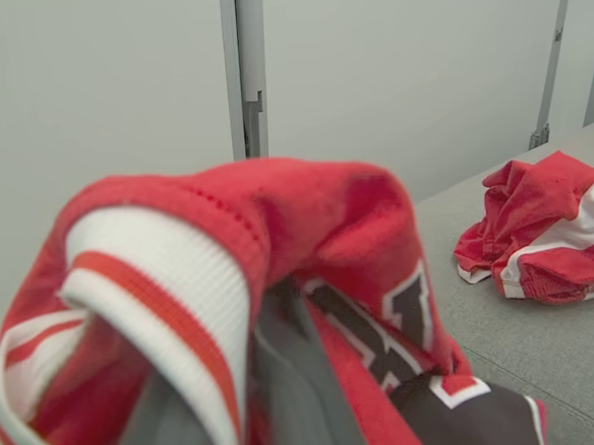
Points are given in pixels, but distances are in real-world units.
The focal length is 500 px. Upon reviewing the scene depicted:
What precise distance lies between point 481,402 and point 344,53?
0.85 metres

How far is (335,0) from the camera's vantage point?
0.84 meters

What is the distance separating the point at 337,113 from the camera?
936 millimetres

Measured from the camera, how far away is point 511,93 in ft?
4.52

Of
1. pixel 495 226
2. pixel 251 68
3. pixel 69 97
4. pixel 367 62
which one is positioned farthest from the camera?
pixel 367 62

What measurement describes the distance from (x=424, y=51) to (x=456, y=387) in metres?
1.03

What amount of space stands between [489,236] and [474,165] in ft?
2.90

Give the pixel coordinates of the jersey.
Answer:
(315, 213)

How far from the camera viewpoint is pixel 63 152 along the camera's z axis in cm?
60.3

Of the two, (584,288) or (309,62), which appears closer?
(584,288)

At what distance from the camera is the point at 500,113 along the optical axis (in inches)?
54.08

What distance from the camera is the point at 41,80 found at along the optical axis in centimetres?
56.0

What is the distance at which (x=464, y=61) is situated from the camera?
1170 mm

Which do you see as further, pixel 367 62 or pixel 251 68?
pixel 367 62

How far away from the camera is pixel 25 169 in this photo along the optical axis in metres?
0.58

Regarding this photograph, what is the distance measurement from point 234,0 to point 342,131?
0.33 m

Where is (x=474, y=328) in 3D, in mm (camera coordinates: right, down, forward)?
(172, 103, 495)

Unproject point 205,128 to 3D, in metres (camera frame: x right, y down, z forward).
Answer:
(-0.137, -0.143, 0.745)
